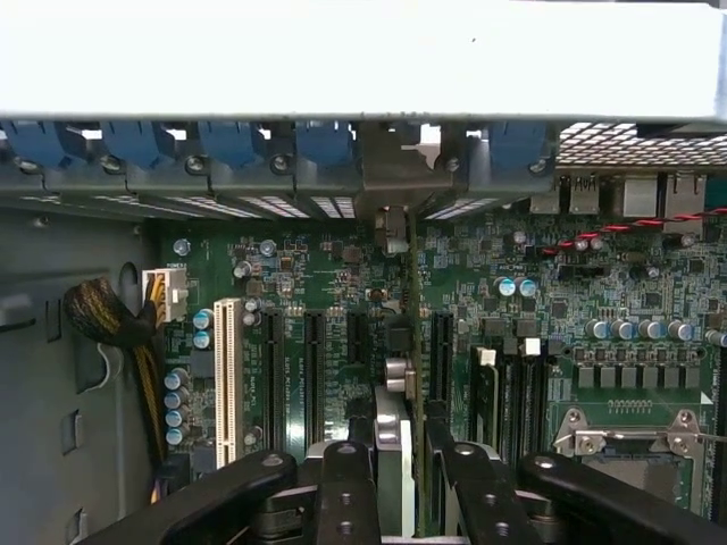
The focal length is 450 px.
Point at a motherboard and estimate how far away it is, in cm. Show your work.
Location: (576, 352)
Edges: (165, 345), (719, 367)
Size in pixels = √((719 − 165)² + (367 − 345)²) = 554 px
Physical size ≈ 27.2 cm
Depth = focal length × physical size / size in pixels = 450 × 27.2 / 554 = 22.1 cm
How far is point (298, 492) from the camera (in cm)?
9.7
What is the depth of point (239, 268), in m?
0.21
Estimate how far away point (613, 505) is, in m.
0.09
